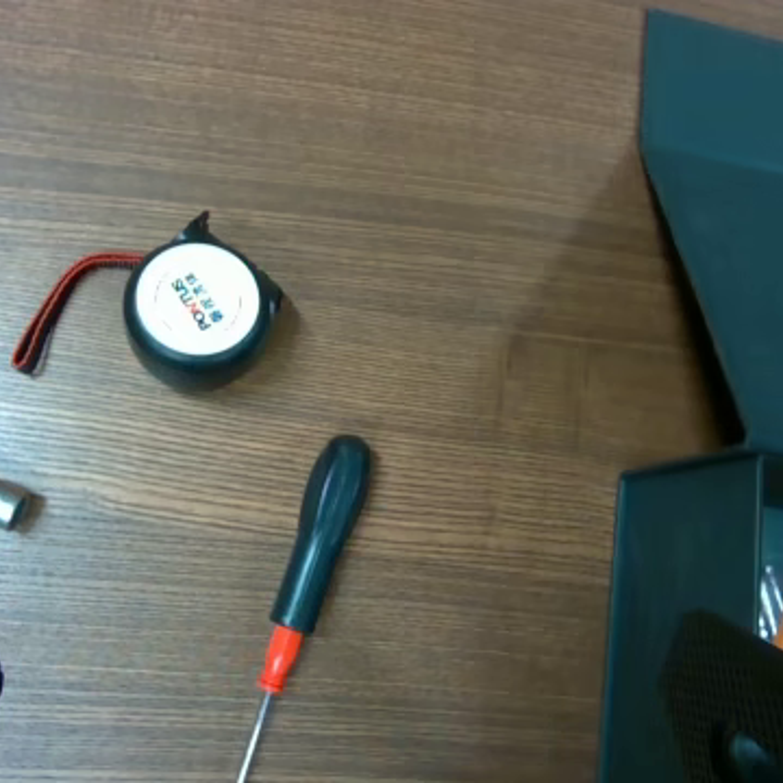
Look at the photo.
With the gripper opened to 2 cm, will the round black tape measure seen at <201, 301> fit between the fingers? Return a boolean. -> false
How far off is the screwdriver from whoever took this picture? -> around 26.8 cm
